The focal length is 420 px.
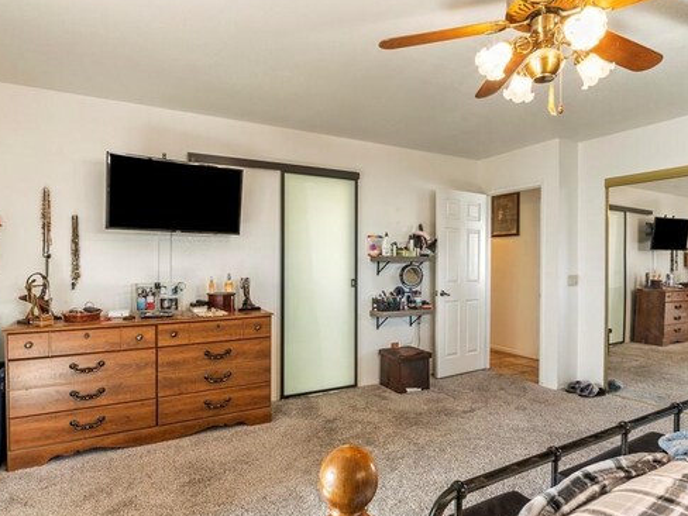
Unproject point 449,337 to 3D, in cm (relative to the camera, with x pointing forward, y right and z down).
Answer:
(443, 113, 85)

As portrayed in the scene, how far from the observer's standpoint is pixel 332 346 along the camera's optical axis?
4013 mm

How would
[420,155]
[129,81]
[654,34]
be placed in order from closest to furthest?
[654,34] < [129,81] < [420,155]

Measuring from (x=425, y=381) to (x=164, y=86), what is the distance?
3257 mm

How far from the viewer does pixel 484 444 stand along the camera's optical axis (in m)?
2.75

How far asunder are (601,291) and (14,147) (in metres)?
4.90

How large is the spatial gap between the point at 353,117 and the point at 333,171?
636 millimetres

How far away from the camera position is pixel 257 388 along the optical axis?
10.4ft

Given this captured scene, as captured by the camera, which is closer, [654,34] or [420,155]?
[654,34]

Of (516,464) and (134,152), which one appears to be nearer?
(516,464)

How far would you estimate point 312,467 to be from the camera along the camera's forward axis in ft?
8.18

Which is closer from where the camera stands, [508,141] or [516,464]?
[516,464]

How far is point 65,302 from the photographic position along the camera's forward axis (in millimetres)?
3063

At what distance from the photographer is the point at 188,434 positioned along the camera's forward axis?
9.62ft

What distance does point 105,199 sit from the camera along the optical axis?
3.15 metres

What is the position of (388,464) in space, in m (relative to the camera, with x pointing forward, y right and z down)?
(2.50, 0.27, 1.24)

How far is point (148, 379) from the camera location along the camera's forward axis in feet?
9.21

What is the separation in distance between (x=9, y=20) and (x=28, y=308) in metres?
1.79

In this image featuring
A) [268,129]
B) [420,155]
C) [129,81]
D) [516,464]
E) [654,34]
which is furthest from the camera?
[420,155]

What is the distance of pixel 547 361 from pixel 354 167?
2.69 meters

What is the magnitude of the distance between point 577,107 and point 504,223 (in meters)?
2.57

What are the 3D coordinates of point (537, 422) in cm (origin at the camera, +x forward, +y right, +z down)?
(313, 148, 125)

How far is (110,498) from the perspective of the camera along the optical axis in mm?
2194
